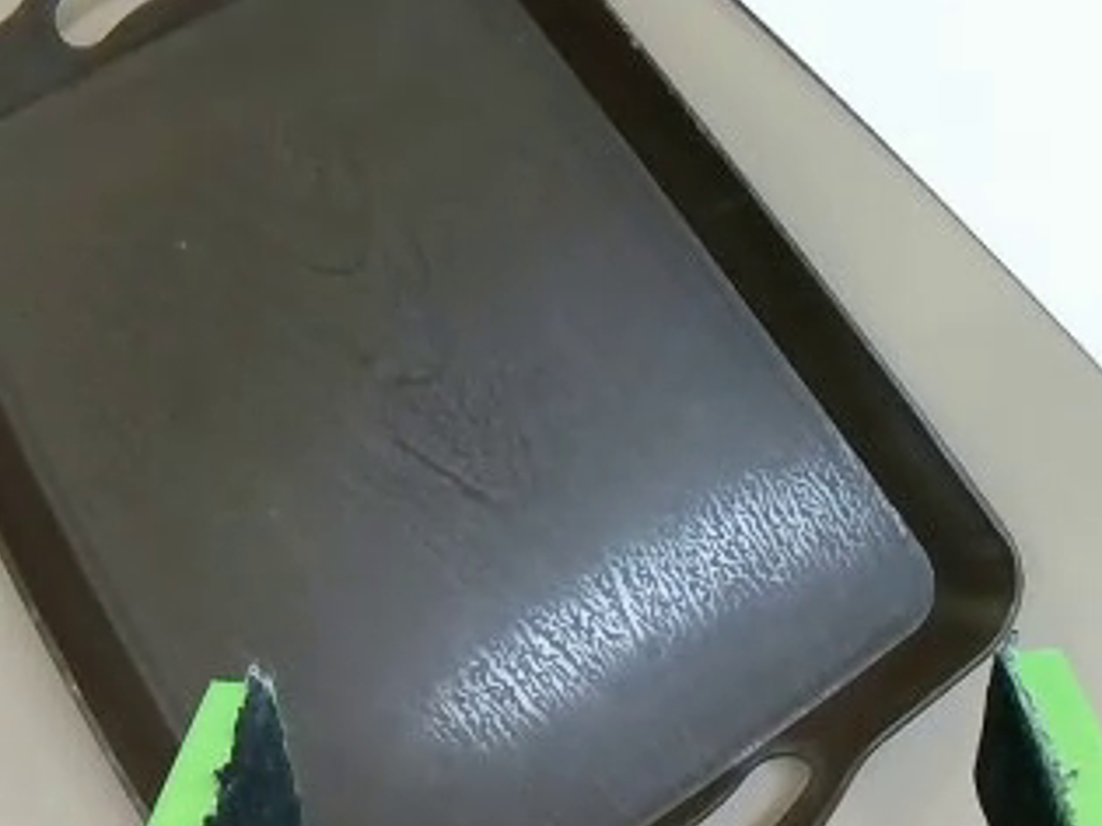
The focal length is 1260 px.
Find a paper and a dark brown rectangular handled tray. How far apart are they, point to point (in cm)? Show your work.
Paper: at (1040, 50), depth ≈ 52.8 cm
Dark brown rectangular handled tray: at (372, 355), depth ≈ 43.8 cm
Gap in the image plane ≈ 30.5 cm
Depth gap = 52.8 - 43.8 = 9.0 cm
Total distance = √(gap in the image plane² + depth gap²) = √(30.5² + 9.0²) = 31.8 cm
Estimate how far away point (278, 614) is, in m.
0.404
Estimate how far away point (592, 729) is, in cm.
40.5
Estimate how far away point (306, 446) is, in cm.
42.5
